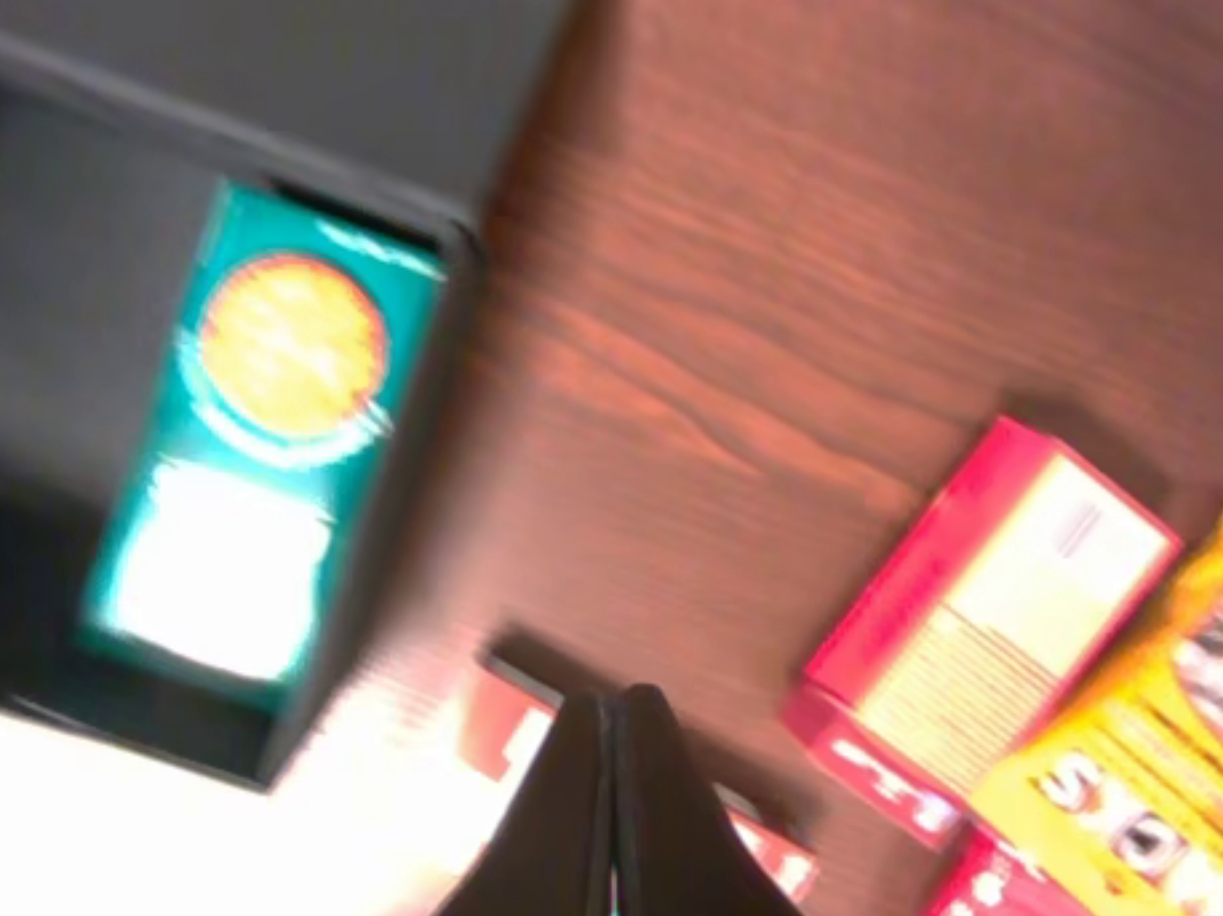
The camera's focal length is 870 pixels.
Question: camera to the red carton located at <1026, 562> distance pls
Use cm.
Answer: 29.5 centimetres.

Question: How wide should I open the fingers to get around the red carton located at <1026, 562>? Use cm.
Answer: 7.4 centimetres.

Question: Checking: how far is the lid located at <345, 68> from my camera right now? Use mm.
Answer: 248 millimetres.

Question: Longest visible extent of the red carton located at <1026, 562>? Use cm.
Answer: 13.8 centimetres.

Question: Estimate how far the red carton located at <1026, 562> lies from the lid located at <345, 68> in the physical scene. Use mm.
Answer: 269 millimetres.

